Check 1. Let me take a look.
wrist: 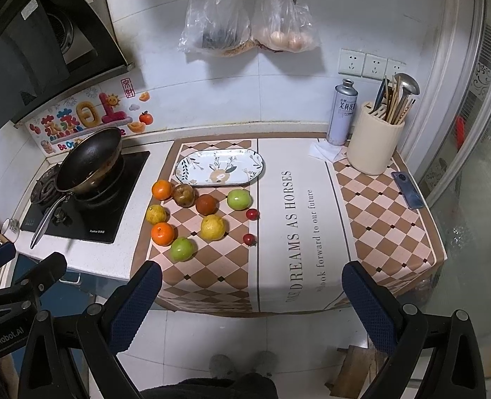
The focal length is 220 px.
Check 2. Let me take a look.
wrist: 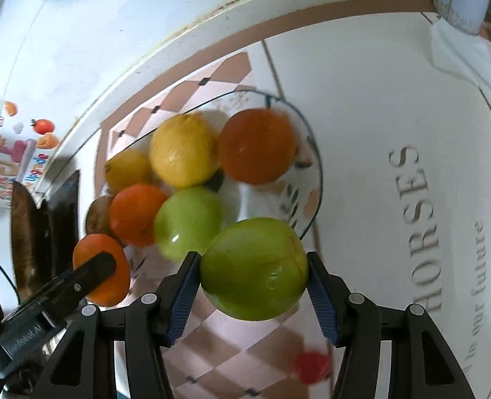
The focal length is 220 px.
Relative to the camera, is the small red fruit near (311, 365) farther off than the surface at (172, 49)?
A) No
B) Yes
A
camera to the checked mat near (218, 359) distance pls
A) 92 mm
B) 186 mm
B
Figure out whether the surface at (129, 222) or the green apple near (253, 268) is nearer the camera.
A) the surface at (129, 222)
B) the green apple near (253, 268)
B
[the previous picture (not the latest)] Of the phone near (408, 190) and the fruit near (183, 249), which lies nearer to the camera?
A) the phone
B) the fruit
B
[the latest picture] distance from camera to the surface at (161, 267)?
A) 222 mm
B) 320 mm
A
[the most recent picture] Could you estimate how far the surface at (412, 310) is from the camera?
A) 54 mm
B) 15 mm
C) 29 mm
A
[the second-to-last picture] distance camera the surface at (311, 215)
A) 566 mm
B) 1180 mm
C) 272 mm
A
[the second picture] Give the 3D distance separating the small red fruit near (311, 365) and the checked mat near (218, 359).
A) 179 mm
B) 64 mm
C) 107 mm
C
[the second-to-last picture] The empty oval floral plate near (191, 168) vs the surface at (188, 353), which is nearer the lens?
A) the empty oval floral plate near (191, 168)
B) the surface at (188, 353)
A
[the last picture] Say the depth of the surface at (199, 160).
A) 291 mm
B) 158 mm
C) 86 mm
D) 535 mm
B
